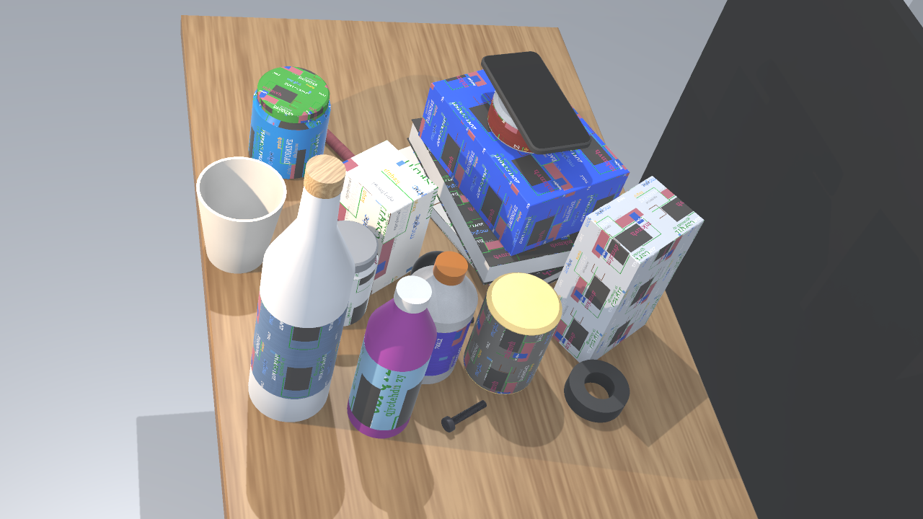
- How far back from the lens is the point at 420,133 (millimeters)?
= 1232
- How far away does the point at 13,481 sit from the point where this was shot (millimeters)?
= 1795
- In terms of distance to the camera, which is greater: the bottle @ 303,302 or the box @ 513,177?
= box
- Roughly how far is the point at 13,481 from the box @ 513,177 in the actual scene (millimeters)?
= 1133
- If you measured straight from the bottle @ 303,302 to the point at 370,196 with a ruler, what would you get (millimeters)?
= 198
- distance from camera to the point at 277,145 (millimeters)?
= 1172
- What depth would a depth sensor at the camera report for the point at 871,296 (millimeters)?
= 1270
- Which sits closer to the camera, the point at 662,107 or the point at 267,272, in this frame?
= point at 267,272
